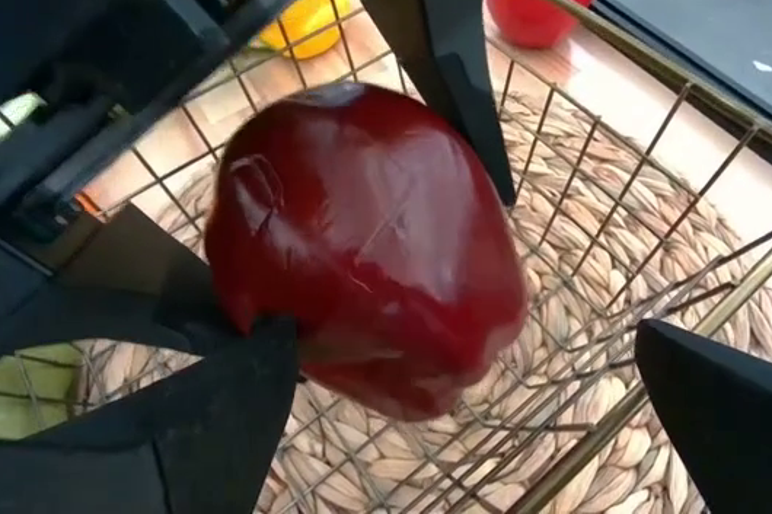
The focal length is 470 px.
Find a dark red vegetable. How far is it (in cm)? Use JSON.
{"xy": [357, 242], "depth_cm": 9.8}
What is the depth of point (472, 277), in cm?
11.0
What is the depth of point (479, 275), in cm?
11.2
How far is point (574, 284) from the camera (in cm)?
25.6
